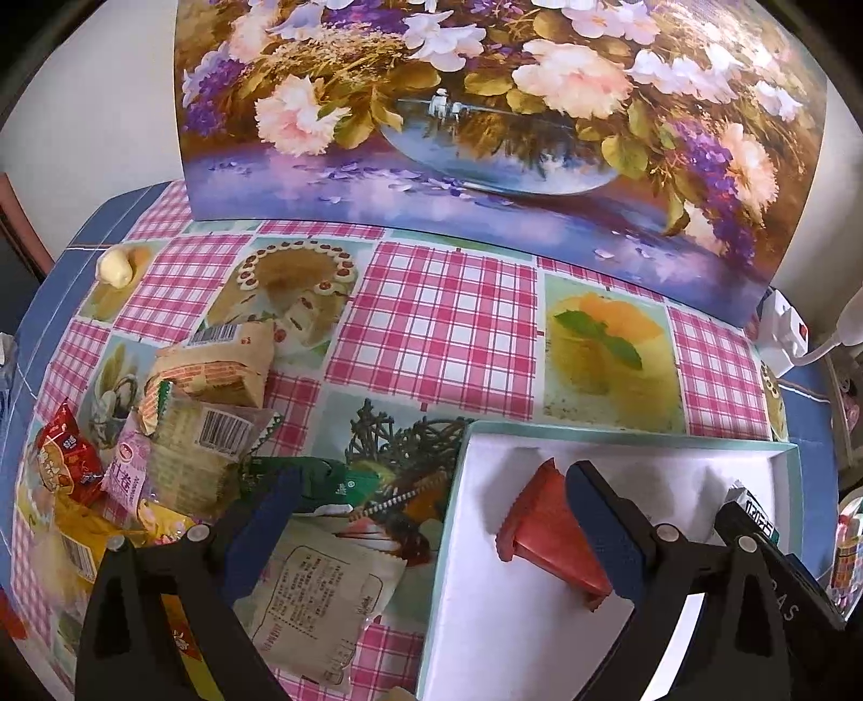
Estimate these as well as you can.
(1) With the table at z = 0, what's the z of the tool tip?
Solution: Approximately 4.1 cm.
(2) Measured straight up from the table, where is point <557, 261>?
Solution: Approximately 0.0 cm.
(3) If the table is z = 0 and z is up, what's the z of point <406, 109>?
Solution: Approximately 9.6 cm.
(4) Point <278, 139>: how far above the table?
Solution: Approximately 7.5 cm.
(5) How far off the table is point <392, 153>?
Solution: Approximately 6.3 cm.
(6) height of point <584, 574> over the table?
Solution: Approximately 2.8 cm.
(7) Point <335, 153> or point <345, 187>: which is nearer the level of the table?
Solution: Point <345, 187>.
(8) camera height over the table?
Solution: Approximately 17.3 cm.
